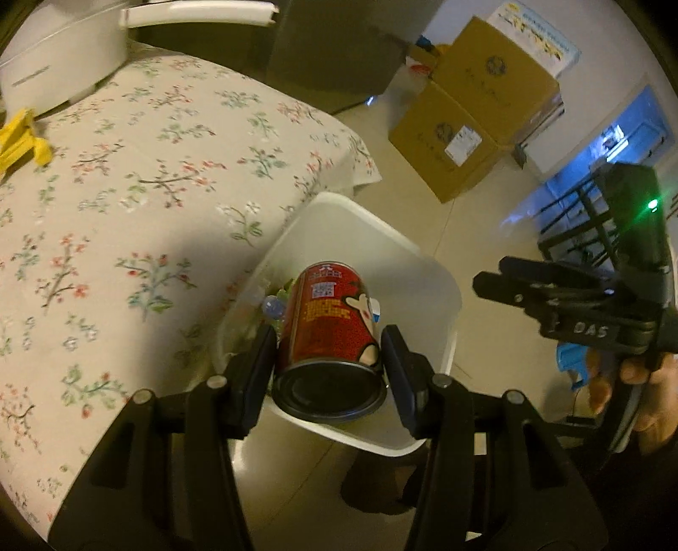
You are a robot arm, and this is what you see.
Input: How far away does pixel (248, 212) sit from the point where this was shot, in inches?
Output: Somewhere near 6.9 in.
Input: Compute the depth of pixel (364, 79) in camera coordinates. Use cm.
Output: Estimated at 72.3 cm.
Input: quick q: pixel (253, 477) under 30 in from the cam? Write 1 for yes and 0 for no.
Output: 1
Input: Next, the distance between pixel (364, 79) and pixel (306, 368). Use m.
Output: Roughly 0.937 m in a straight line.
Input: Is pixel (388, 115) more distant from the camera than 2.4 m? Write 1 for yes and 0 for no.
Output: 0
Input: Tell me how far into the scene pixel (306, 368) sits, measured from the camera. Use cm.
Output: I'd estimate 9.2 cm.
